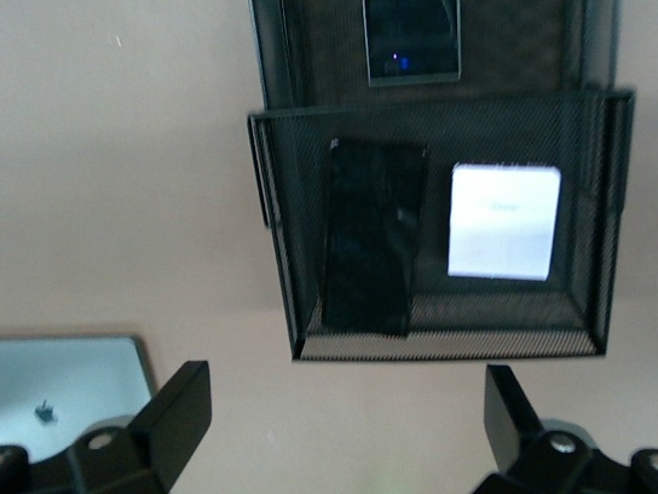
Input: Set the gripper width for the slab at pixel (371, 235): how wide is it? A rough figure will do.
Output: Best guess: 7 centimeters.
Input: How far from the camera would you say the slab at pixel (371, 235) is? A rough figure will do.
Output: Around 35 centimeters.
